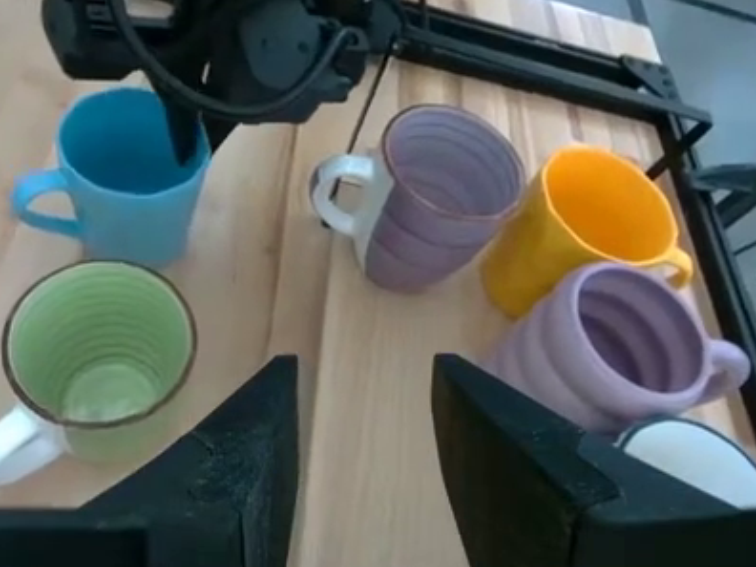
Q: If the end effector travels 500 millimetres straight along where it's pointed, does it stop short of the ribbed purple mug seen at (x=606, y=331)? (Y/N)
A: N
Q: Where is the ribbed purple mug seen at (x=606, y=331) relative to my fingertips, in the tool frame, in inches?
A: Move the gripper 6.2 inches to the right, 4.0 inches down and 8.9 inches forward.
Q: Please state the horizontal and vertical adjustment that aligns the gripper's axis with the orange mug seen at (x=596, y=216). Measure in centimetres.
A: The alignment correction needed for the orange mug seen at (x=596, y=216) in the gripper's own frame is 17.1 centimetres to the right and 5.2 centimetres down.
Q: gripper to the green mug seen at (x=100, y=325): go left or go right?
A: Left, I think.
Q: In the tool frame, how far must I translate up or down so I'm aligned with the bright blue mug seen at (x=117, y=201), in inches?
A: The gripper's vertical error to the bright blue mug seen at (x=117, y=201), expressed in its own frame, is 1.1 inches down.
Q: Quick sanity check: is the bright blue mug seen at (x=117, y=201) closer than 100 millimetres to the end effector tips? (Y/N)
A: N
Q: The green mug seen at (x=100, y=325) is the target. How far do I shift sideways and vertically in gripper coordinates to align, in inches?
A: To line the gripper up with the green mug seen at (x=100, y=325) in its own frame, it should move 5.1 inches to the left and 3.7 inches down.
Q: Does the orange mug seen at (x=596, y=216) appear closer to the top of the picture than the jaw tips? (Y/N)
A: Y.
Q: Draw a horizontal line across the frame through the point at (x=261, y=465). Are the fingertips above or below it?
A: The fingertips appear above the point at (x=261, y=465) in the frame.
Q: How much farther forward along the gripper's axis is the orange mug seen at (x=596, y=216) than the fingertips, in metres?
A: About 0.289 metres along the axis.
